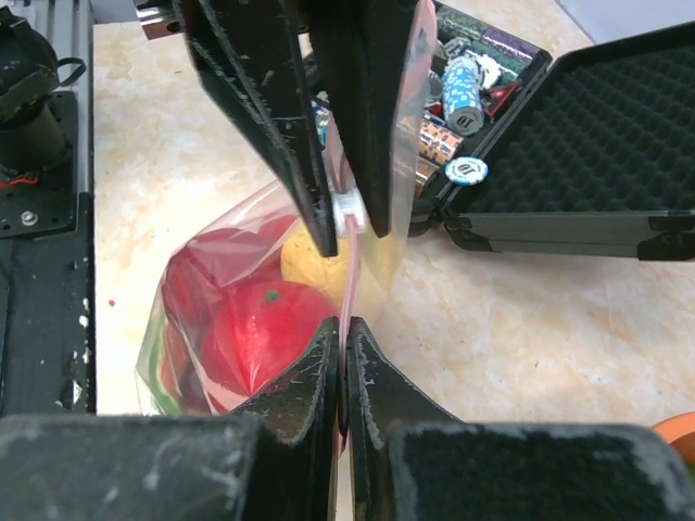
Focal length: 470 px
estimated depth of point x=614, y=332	43.4 cm.
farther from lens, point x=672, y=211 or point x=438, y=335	Point x=438, y=335.
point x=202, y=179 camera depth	49.7 cm.
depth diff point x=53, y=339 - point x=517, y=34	-31.3 cm.
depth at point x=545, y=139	47.7 cm.
